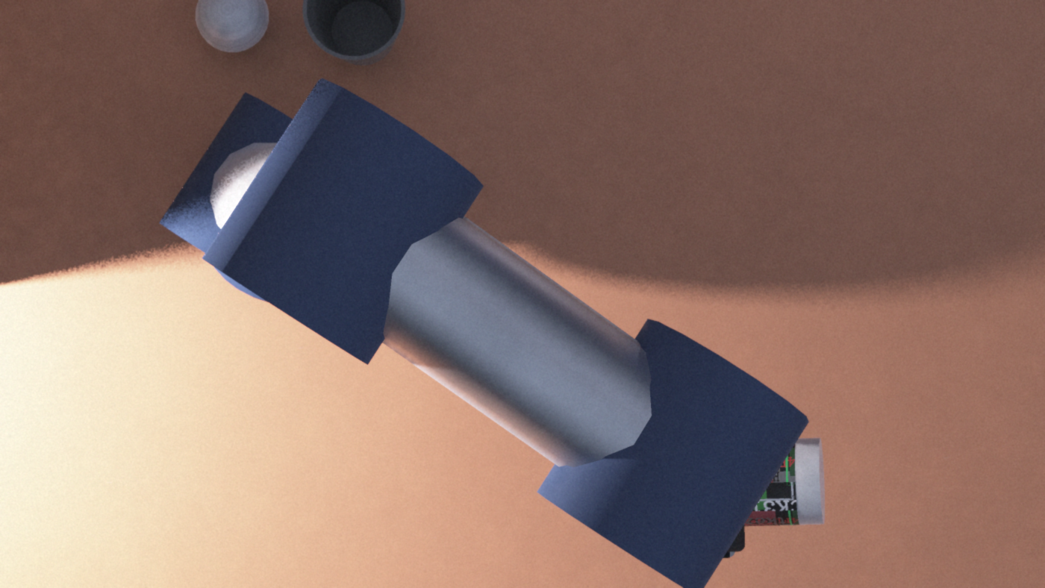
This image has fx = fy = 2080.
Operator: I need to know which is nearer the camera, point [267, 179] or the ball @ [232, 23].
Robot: Point [267, 179]
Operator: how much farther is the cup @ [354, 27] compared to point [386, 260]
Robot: 0.62 metres
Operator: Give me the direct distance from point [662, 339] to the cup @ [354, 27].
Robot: 0.65 metres
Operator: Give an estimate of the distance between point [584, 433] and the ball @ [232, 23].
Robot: 0.66 metres
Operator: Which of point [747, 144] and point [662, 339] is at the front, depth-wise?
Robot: Point [662, 339]
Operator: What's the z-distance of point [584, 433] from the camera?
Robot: 1.06 metres
